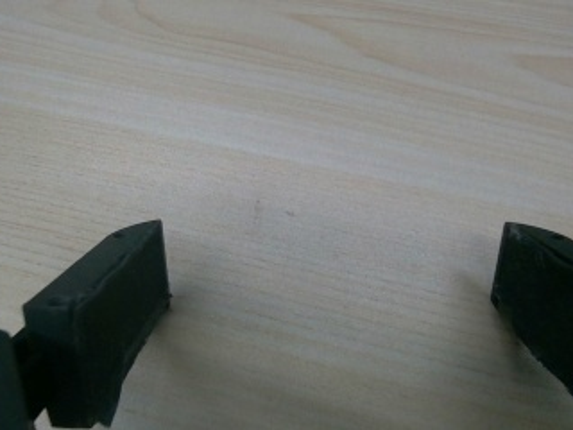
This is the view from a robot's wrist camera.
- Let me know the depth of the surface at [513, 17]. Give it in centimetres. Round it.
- 15 cm
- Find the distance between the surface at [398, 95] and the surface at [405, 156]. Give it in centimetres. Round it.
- 3 cm
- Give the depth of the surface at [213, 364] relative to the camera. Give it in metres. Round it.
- 0.10 m
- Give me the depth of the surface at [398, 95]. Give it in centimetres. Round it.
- 14 cm
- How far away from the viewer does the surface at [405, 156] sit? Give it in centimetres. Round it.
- 12 cm
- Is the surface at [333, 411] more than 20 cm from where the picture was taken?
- No
